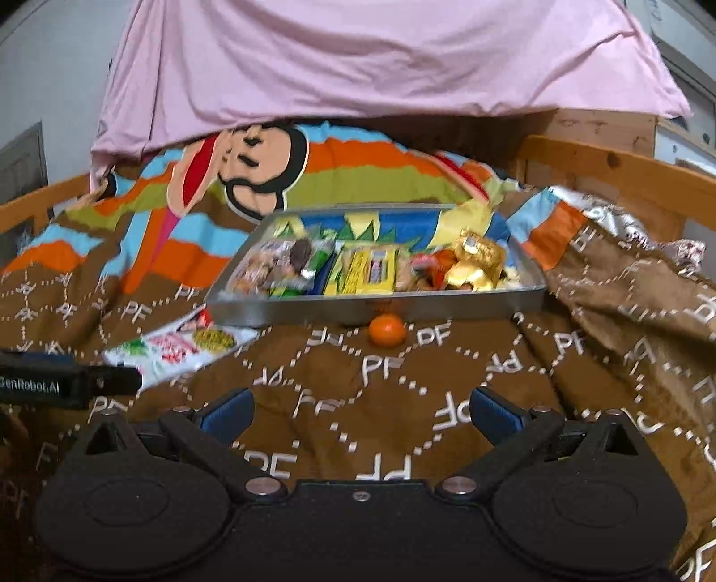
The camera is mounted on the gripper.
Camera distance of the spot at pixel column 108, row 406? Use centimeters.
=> 19.9 cm
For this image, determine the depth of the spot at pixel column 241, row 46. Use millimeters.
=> 623 mm
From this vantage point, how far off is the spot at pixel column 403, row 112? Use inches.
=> 23.6 in
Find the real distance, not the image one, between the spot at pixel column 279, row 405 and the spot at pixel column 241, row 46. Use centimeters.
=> 88.3 cm
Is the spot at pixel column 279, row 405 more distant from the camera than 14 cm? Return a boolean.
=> true
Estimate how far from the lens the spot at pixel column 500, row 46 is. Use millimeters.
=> 477 mm
